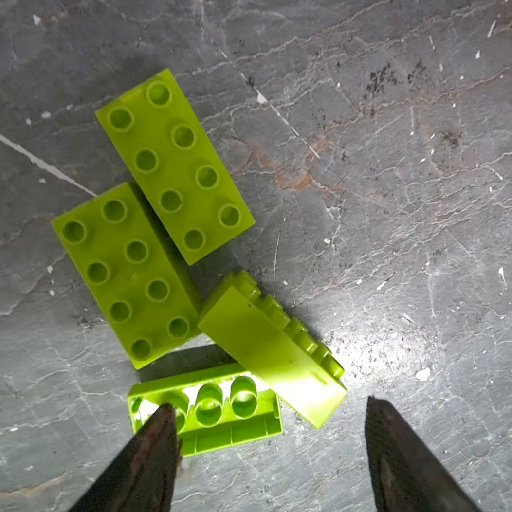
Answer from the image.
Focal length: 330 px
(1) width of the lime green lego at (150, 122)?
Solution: 3.1 centimetres
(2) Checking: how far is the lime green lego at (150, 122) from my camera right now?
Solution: 12.3 centimetres
